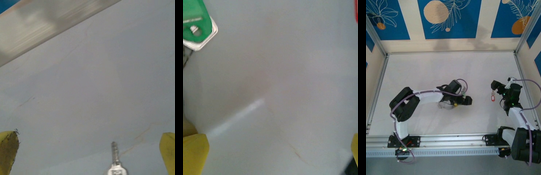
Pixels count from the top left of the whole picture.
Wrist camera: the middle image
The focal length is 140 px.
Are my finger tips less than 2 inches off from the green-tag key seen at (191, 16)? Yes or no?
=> No
